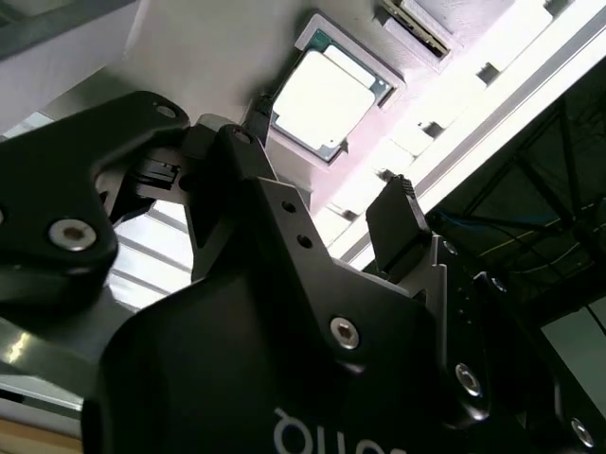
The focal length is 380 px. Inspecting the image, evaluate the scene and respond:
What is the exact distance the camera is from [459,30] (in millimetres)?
181

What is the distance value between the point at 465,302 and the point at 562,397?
0.099 feet

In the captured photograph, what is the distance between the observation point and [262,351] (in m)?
0.067

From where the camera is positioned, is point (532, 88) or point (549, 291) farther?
point (549, 291)

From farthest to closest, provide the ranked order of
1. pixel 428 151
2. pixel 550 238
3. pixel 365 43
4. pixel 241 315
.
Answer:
pixel 550 238 → pixel 428 151 → pixel 365 43 → pixel 241 315

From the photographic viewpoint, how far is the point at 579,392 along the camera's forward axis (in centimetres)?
9.5

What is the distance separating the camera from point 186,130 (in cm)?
10.7

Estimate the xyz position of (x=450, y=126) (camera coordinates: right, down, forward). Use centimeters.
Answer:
(8.8, -5.9, 22.1)

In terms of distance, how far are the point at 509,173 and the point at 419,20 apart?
1149 mm

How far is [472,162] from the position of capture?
234 mm

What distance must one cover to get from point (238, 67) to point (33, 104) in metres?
0.102

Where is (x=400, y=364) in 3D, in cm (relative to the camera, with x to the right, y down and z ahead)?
(2.1, 2.9, 7.8)

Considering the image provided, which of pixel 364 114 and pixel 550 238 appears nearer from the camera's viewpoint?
pixel 364 114

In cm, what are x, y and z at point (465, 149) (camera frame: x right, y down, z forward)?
(10.2, -4.7, 23.1)

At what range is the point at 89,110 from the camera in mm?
89

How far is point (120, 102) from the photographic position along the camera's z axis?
0.320ft

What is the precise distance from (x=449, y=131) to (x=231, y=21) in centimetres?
13.6

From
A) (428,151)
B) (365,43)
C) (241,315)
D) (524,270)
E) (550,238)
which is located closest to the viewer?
(241,315)

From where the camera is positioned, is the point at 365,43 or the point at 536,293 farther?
the point at 536,293

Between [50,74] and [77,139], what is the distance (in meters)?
0.067

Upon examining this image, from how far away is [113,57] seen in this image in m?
0.178

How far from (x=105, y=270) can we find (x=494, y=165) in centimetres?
124.6

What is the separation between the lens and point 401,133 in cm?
22.6
